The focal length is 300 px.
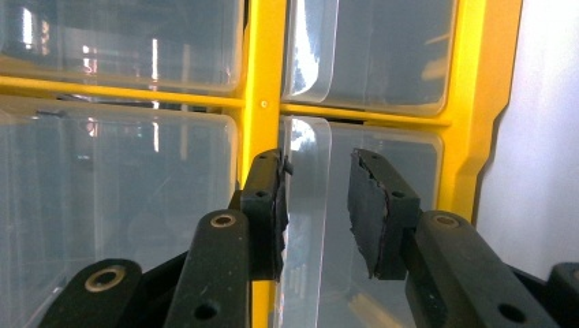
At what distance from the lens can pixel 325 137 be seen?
0.332 ft

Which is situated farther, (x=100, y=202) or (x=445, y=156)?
(x=445, y=156)

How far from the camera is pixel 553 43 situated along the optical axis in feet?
0.394

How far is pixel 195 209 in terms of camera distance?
10.6 cm

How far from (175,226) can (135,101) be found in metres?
0.043

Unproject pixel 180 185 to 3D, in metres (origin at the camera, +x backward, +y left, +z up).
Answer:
(-0.104, 0.038, -0.007)

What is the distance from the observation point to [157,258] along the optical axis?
0.094 meters

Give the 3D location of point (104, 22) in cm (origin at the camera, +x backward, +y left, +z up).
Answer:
(-8.9, 5.6, 4.3)

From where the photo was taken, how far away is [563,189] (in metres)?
0.116

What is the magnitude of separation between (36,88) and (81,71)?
12mm

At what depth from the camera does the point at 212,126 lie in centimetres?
10.4

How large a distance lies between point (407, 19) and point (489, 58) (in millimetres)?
40

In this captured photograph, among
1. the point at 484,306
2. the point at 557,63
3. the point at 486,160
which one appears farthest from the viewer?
the point at 486,160

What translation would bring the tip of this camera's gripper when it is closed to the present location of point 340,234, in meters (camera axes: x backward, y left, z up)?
(0.007, -0.009, -0.018)

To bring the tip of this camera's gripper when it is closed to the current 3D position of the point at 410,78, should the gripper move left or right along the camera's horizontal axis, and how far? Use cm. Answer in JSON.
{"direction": "right", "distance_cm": 4.3}

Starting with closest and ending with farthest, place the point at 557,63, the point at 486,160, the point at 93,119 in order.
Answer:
the point at 93,119 < the point at 557,63 < the point at 486,160

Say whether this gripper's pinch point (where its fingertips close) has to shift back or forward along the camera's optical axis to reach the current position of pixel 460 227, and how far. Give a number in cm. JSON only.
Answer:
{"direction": "back", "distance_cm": 4.8}

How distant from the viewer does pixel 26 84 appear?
3.30 inches

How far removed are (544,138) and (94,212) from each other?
174 millimetres

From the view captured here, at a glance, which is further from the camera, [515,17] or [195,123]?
[515,17]

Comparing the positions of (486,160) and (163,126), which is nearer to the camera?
(163,126)

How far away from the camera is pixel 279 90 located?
0.343 feet

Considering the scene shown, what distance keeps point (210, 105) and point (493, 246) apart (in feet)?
0.473

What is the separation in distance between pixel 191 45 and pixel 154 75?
1.6 cm

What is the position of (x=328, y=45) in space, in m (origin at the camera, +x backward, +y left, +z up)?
(-0.102, -0.013, 0.041)

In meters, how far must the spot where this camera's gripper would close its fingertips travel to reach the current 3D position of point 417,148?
0.053

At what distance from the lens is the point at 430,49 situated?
5.09 inches
